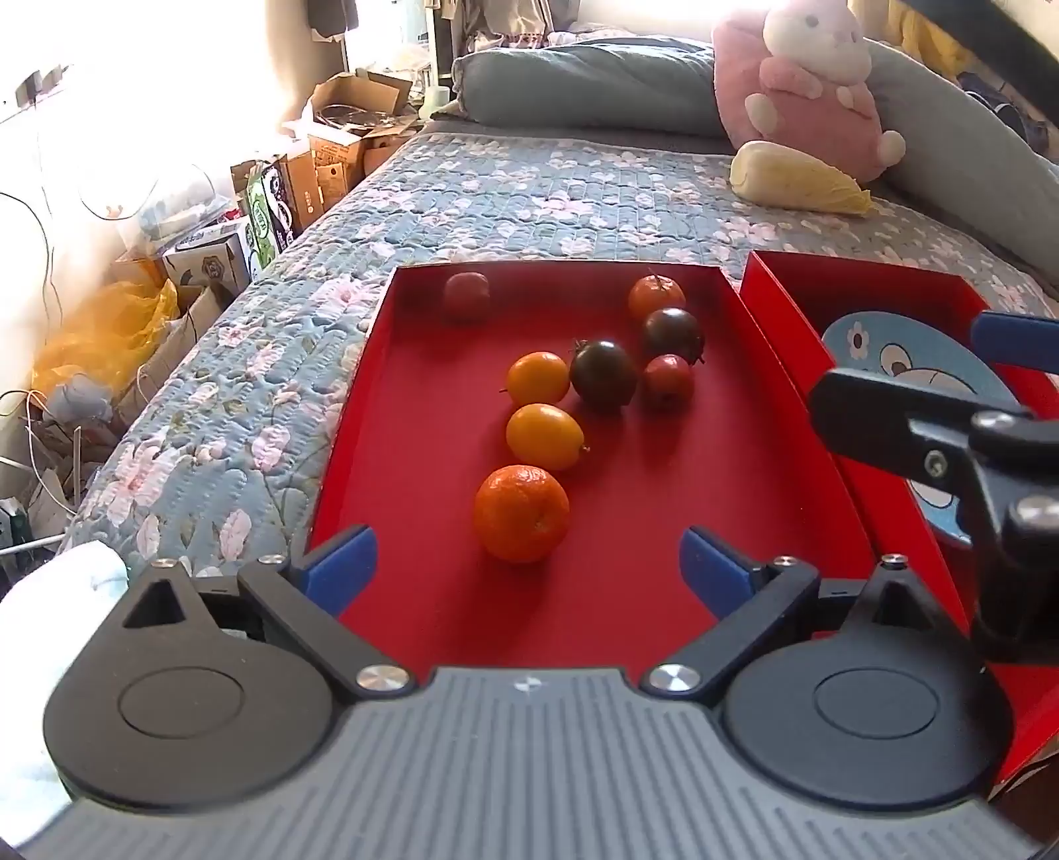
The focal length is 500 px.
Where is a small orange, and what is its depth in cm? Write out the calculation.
Position in the image: (522, 515)
Opposite edges: (521, 465), (521, 563)
Size in the image = 563 - 465 = 98 px
Actual size ≈ 4.2 cm
Depth = focal length · actual size / size in the image = 500 · 4.2 / 98 = 21.4 cm
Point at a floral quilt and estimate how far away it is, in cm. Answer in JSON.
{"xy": [530, 192], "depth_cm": 52.1}
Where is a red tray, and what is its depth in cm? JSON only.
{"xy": [411, 371], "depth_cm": 30.1}
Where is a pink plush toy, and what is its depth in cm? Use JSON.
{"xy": [811, 80], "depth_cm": 52.6}
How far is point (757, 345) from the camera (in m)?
0.293
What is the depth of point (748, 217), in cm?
49.5
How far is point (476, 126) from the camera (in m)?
0.751
